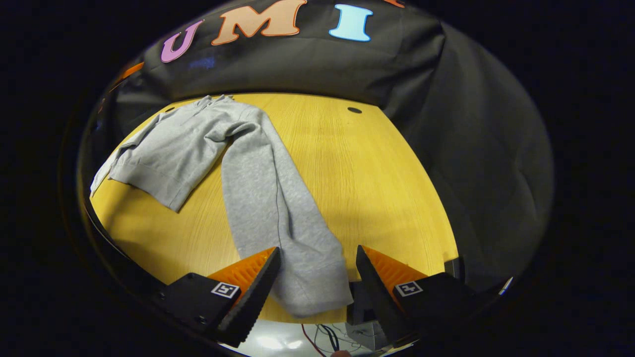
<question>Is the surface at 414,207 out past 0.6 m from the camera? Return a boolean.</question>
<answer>false</answer>
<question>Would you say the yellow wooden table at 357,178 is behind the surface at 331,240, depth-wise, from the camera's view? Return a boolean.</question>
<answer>true</answer>
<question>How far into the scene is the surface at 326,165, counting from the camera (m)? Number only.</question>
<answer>0.296</answer>
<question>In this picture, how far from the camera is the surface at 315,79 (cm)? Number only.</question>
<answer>52.3</answer>
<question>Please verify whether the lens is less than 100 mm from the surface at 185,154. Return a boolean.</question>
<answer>false</answer>
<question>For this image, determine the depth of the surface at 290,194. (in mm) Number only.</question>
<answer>221</answer>
